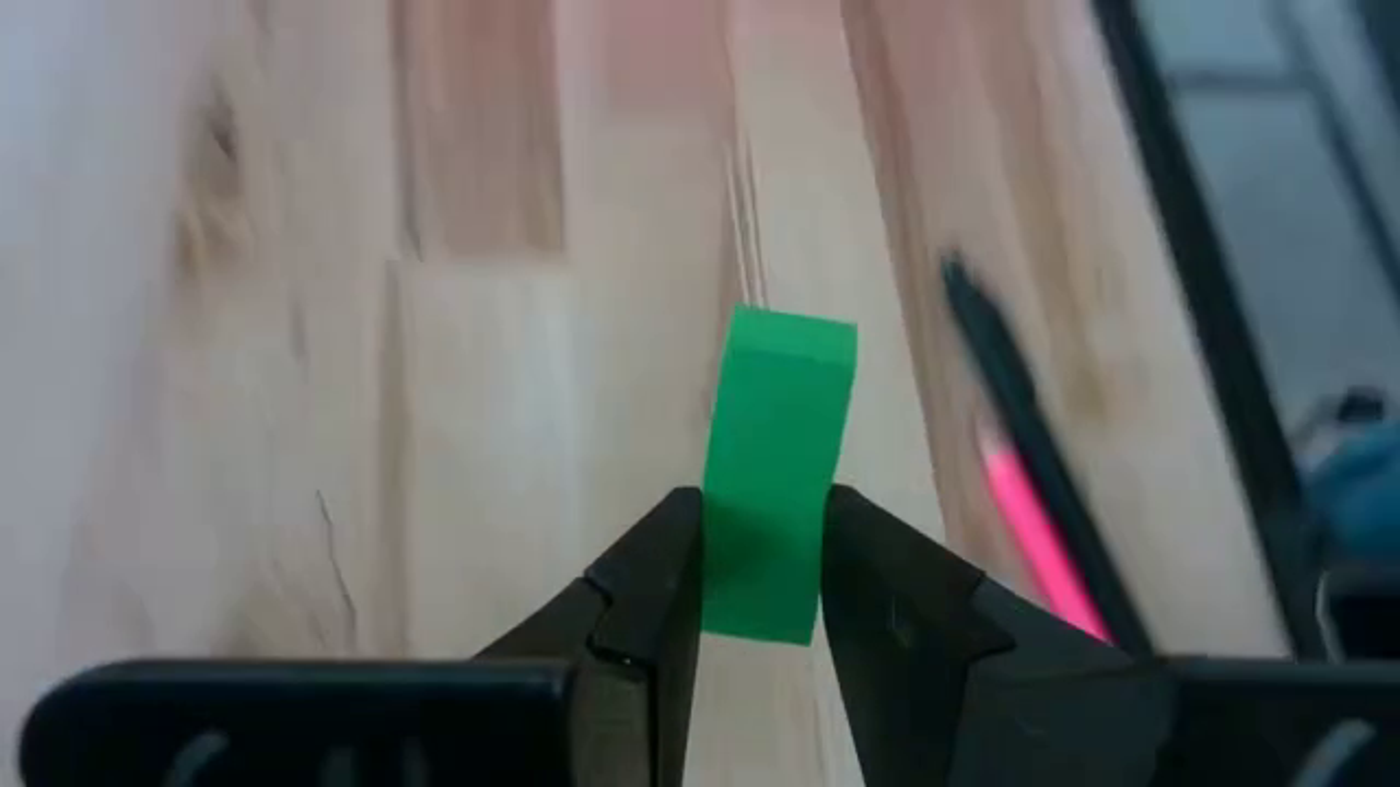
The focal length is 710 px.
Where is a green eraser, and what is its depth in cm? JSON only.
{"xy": [790, 353], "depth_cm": 8.9}
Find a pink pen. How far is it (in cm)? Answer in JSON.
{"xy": [1013, 492], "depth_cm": 18.2}
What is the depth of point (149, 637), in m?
0.137
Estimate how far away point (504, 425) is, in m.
0.163
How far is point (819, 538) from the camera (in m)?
0.093
